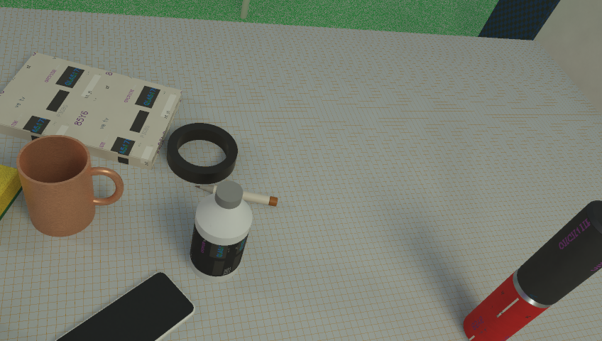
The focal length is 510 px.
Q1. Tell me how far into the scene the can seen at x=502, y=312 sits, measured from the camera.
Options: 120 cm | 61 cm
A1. 61 cm

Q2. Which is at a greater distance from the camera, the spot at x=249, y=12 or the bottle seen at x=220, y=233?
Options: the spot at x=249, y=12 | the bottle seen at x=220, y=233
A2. the spot at x=249, y=12

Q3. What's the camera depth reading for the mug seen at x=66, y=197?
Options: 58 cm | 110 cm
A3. 58 cm

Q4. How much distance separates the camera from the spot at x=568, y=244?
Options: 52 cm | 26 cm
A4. 52 cm

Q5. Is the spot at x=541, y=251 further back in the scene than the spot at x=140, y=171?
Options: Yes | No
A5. No

